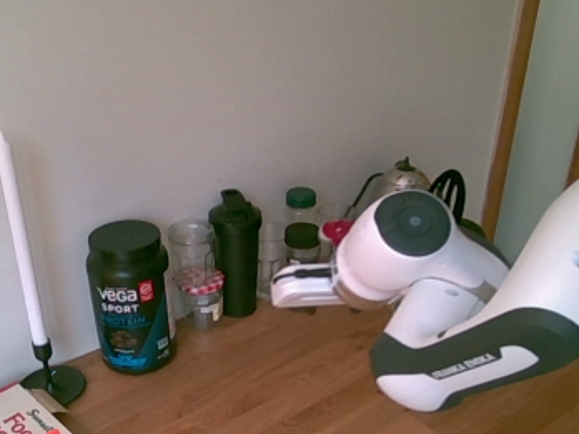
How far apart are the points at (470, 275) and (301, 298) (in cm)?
21.9
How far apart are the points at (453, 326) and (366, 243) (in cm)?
11.2
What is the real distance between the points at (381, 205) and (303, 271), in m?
0.156
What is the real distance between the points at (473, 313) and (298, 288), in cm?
20.8
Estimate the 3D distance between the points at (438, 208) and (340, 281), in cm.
15.3
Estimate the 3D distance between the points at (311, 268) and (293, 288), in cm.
3.3
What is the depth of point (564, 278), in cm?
51.5
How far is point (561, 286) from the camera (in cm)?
51.7
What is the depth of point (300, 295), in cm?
77.4
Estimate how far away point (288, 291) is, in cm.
76.7
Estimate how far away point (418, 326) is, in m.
0.662
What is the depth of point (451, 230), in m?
0.606
